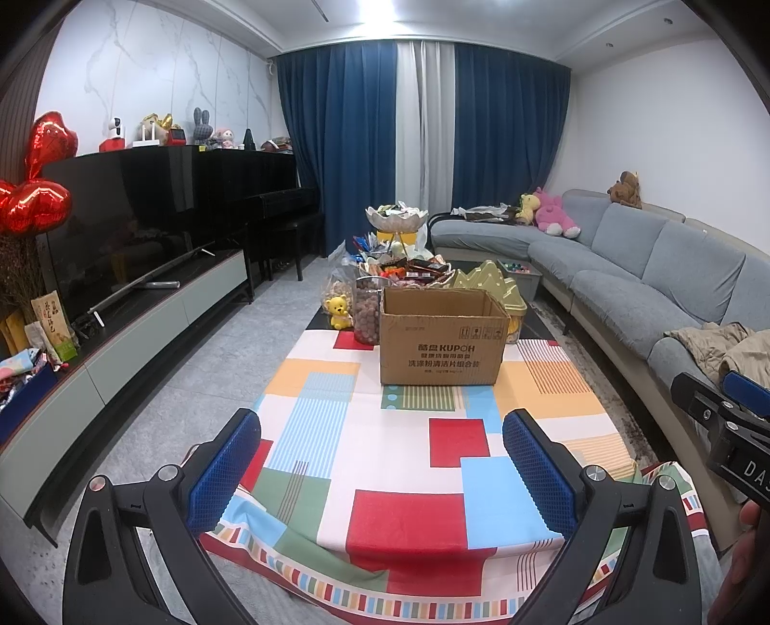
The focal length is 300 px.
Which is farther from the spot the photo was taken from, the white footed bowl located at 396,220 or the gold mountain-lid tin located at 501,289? The white footed bowl.
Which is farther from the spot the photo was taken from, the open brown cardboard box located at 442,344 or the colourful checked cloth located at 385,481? The open brown cardboard box.
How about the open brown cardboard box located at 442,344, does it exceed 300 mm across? No.
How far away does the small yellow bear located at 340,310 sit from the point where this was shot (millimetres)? 758 mm.
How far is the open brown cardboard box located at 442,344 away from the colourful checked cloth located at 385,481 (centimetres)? 25.5 cm.
